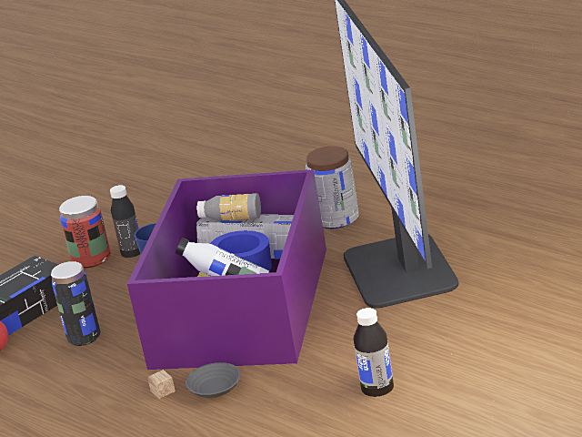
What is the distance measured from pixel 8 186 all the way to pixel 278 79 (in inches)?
28.76

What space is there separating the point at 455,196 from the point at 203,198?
19.97 inches

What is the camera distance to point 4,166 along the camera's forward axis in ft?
10.676

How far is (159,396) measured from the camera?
2307 mm

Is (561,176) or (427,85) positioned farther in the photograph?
(427,85)

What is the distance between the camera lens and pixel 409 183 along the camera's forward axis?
2.251 m

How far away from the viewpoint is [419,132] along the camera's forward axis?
10.076 feet

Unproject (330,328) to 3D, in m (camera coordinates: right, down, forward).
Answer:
(0.068, 0.188, 2.422)

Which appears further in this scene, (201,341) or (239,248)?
(239,248)

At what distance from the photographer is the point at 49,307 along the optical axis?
2623 mm

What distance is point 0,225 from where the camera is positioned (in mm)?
2979

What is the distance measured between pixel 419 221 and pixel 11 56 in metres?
1.999

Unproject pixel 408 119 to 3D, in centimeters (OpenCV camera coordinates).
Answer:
(17.9, -15.0, 214.7)

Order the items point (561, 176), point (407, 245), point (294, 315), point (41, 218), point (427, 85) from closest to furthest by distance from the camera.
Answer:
1. point (294, 315)
2. point (407, 245)
3. point (561, 176)
4. point (41, 218)
5. point (427, 85)

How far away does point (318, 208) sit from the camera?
261.8 centimetres

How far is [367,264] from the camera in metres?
2.576

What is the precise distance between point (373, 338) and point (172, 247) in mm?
519
